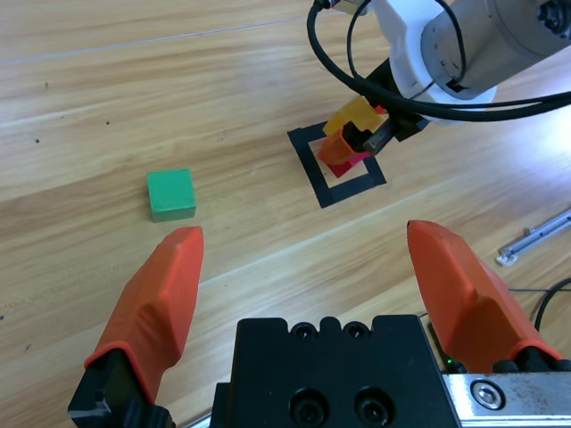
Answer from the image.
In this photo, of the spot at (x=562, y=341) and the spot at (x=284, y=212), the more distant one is the spot at (x=562, y=341).
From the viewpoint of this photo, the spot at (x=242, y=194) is 39.3 cm away.
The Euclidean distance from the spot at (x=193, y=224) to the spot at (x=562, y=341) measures 50.9 cm.
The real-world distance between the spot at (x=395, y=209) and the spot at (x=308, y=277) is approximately 14.9 cm.
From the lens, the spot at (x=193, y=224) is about 36.8 cm away.
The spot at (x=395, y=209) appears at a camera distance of 44.6 cm.
